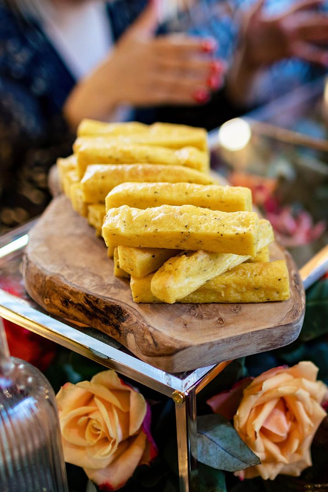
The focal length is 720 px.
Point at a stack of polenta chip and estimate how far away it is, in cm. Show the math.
Position in the image: (170, 216)
Endpoints: (77, 137), (284, 299)
Apparent size = √((284 − 77)² + (299 − 137)²) = 263 px
Actual size ≈ 15.9 cm
Distance = focal length × actual size ÷ apparent size = 720 × 15.9 ÷ 263 = 43.5 cm
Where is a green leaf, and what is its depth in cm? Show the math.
Position in the image: (222, 445)
Endpoints: (197, 421), (248, 467)
Apparent size = √((248 − 197)² + (467 − 421)²) = 69 px
Actual size ≈ 4.1 cm
Distance = focal length × actual size ÷ apparent size = 720 × 4.1 ÷ 69 = 42.8 cm
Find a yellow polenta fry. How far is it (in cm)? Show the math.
Position in the image: (231, 285)
Endpoints: (133, 293), (288, 280)
Apparent size = √((288 − 133)² + (293 − 280)²) = 156 px
Actual size ≈ 9.3 cm
Distance = focal length × actual size ÷ apparent size = 720 × 9.3 ÷ 156 = 42.9 cm
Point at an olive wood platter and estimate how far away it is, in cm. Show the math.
Position in the image: (147, 327)
Endpoints: (24, 260), (289, 343)
Apparent size = √((289 − 24)² + (343 − 260)²) = 278 px
Actual size ≈ 16.5 cm
Distance = focal length × actual size ÷ apparent size = 720 × 16.5 ÷ 278 = 42.7 cm
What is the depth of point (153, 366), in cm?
40.0
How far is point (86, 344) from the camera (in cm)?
42.1
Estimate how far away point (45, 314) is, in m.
0.451
